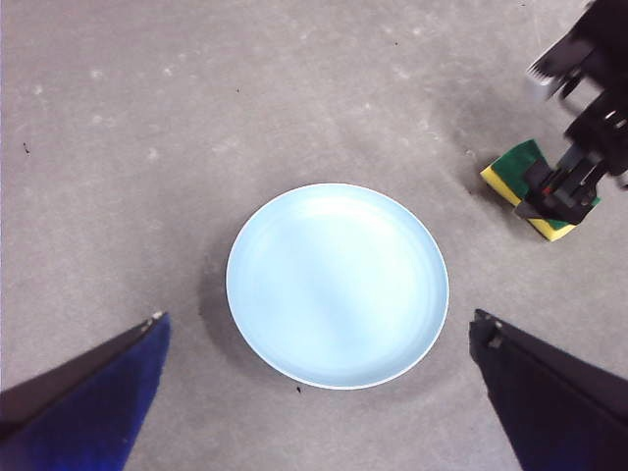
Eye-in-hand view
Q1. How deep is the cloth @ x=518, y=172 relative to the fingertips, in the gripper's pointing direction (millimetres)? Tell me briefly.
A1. 359 mm more.

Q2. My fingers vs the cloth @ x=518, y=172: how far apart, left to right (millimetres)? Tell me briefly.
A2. Approximately 206 mm right.

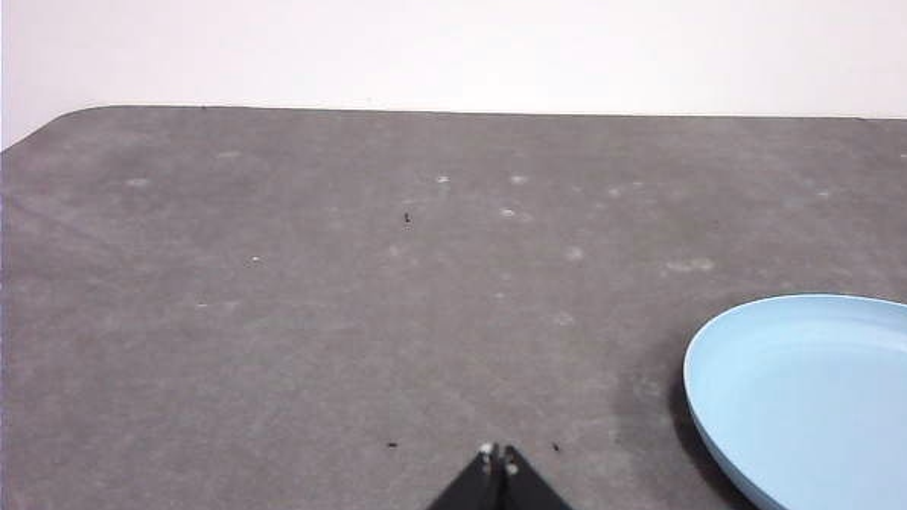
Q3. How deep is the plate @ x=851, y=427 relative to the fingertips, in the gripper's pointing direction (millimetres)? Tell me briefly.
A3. 186 mm more.

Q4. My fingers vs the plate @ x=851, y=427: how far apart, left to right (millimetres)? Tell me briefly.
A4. Approximately 166 mm right.

